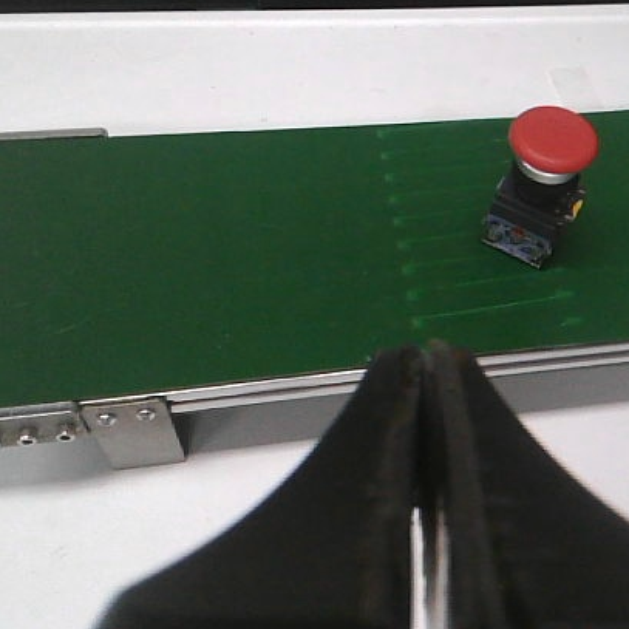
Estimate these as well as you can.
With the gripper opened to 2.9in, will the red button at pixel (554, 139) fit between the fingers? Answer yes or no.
Yes
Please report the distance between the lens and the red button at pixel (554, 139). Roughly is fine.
I'd estimate 33cm.
